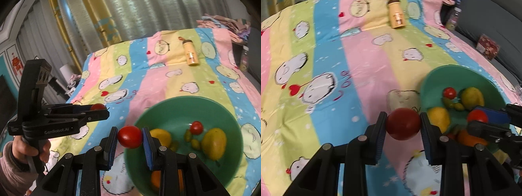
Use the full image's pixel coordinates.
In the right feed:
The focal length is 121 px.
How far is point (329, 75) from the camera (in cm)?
27.6
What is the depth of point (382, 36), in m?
0.440
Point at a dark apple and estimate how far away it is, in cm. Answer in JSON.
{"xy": [403, 124], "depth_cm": 9.9}
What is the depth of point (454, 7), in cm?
59.8
